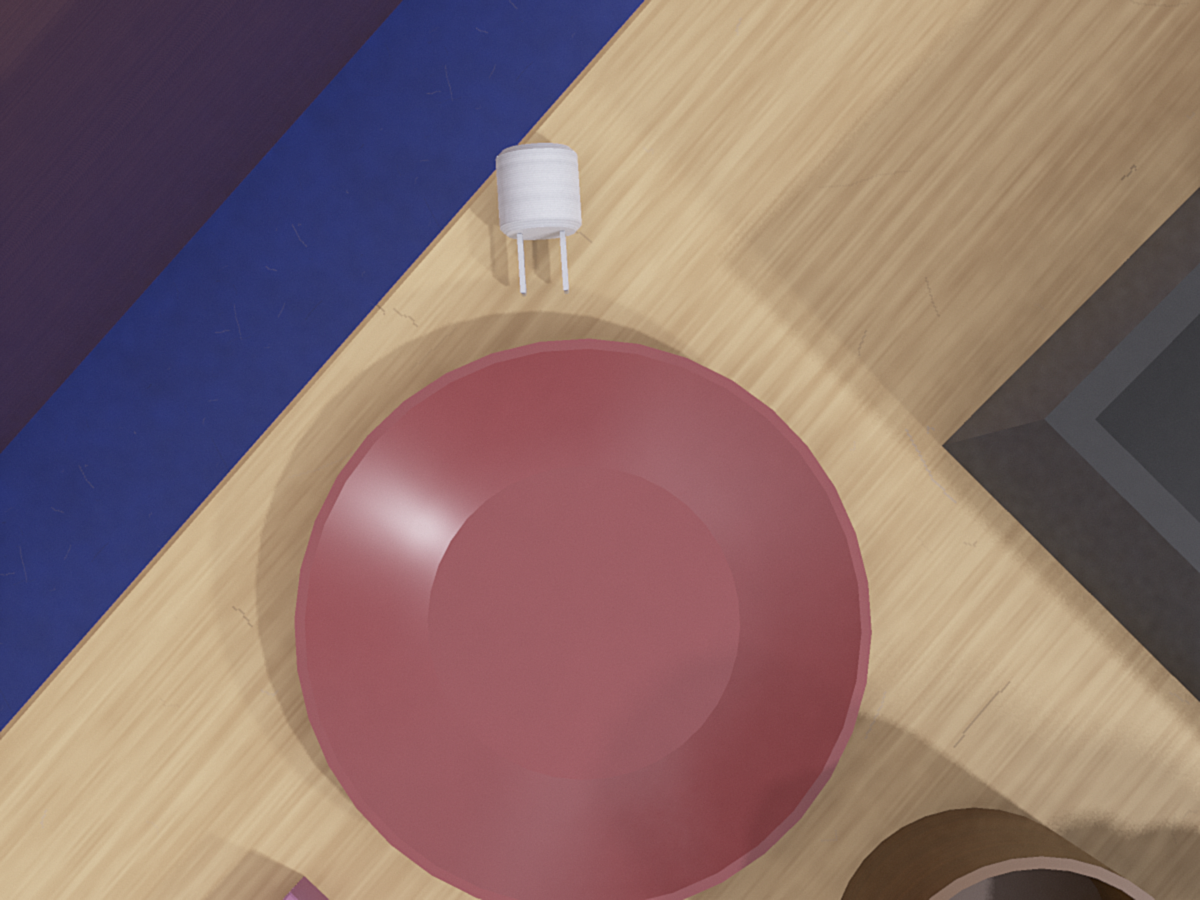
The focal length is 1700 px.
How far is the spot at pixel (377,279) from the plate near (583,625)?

Around 0.910 meters.

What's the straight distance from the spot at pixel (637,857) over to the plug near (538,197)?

Around 0.194 meters.

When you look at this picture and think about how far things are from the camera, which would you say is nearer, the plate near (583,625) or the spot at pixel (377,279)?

The plate near (583,625).

